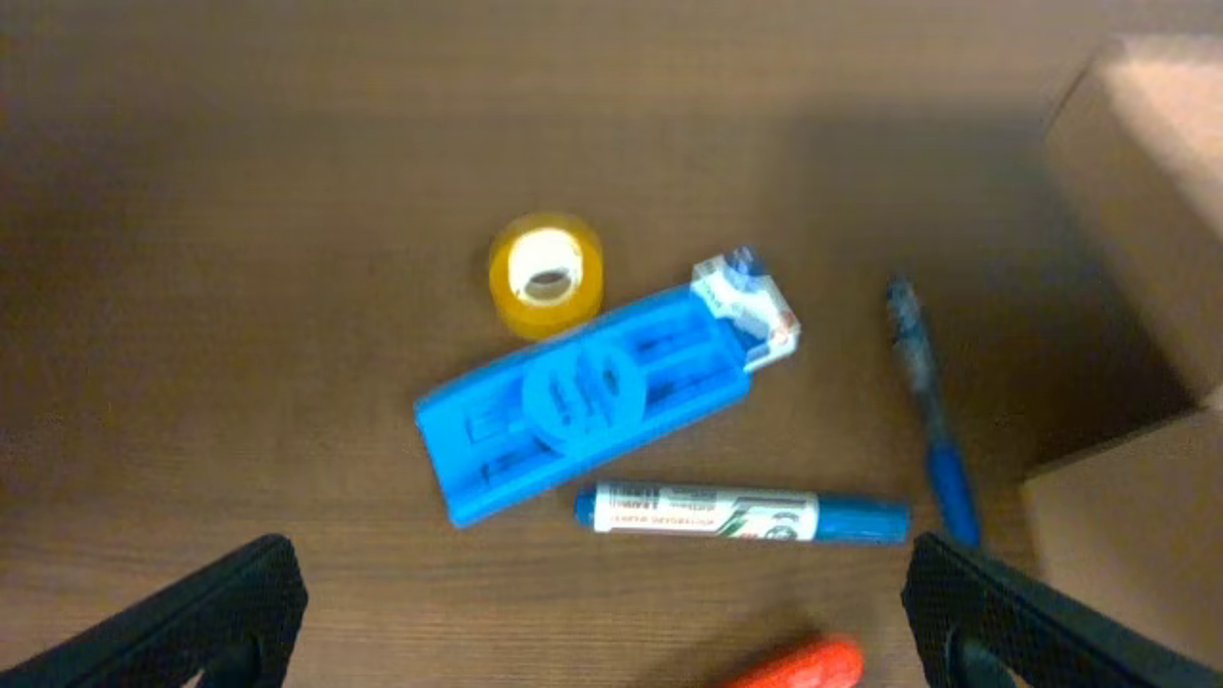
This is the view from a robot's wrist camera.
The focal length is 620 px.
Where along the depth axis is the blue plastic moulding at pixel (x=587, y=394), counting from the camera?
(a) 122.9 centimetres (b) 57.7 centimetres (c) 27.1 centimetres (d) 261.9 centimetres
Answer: (c) 27.1 centimetres
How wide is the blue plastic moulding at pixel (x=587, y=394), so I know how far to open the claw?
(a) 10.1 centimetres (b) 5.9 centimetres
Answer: (b) 5.9 centimetres
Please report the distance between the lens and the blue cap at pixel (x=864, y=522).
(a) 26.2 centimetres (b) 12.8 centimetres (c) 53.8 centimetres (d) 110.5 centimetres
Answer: (a) 26.2 centimetres
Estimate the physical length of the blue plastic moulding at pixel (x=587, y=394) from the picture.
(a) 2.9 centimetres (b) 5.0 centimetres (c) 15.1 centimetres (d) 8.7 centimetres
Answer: (c) 15.1 centimetres
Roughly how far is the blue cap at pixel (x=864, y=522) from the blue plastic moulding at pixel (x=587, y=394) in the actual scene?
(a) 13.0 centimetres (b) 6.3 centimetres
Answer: (a) 13.0 centimetres
